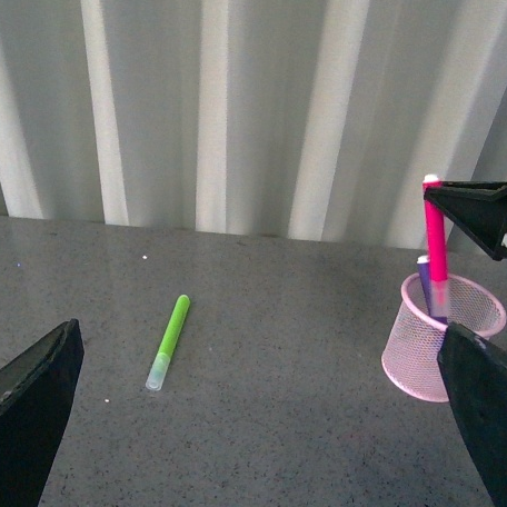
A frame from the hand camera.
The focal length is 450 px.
how should the end effector move to reach the green marker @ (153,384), relative to itself -> Left 6.9 cm / down 25.9 cm / forward 22.7 cm.
Does aligning the hand with the pink pen involve moving right? True or false? -> True.
Tell me how much farther the gripper must advance to line up with the pink pen. -> 26.1 cm.
